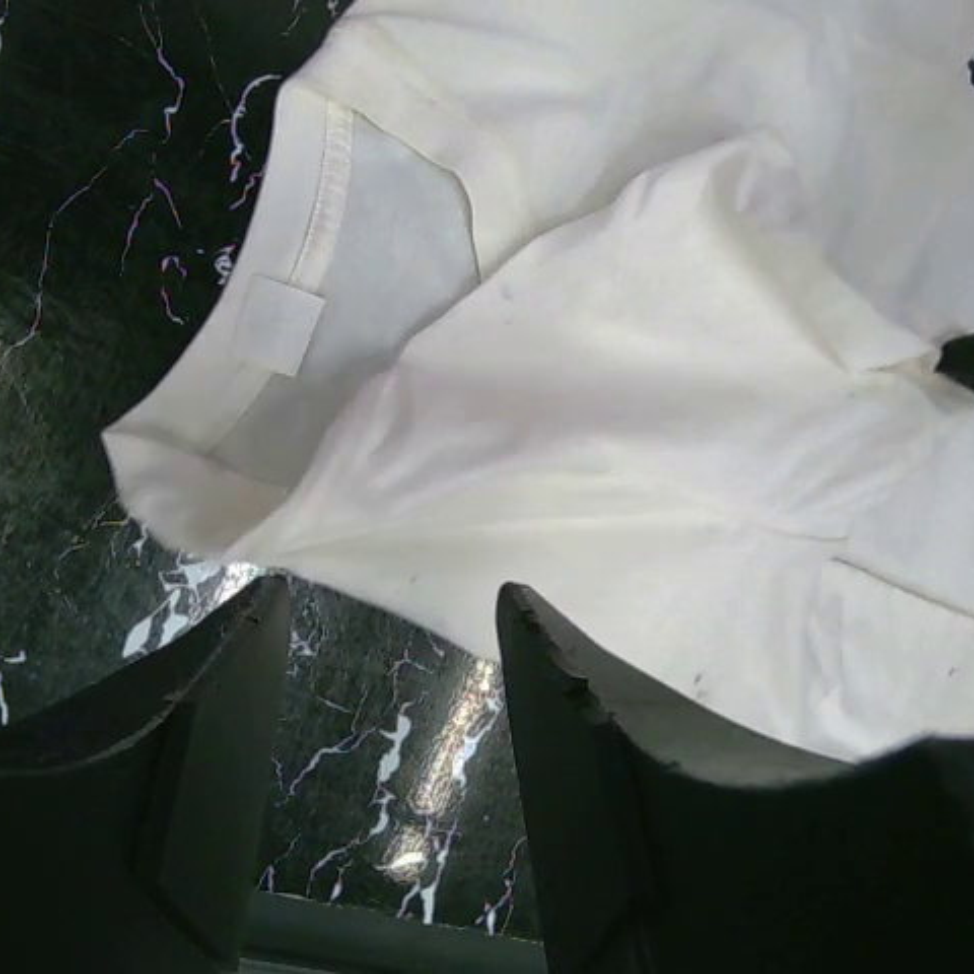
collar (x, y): (295, 246)
